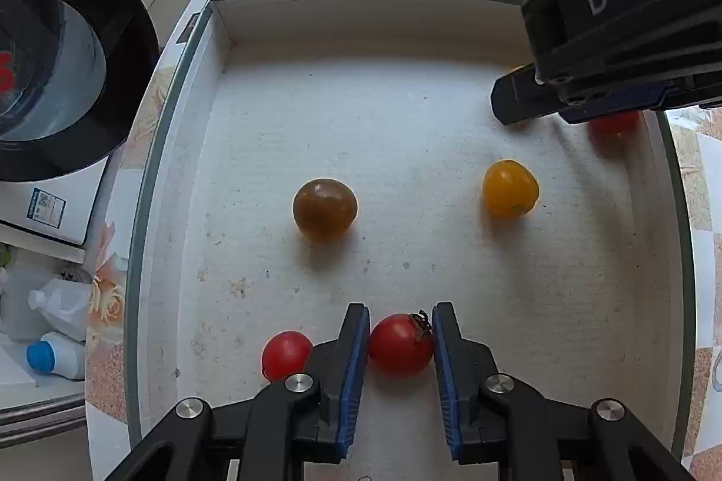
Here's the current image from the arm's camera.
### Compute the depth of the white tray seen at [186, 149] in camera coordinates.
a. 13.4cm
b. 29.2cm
a.

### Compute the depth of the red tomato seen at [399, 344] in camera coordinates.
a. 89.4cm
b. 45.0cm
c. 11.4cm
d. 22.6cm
c.

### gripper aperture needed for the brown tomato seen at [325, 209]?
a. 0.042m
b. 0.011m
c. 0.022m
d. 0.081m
c.

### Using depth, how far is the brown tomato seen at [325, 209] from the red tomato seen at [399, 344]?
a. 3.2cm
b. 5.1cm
b.

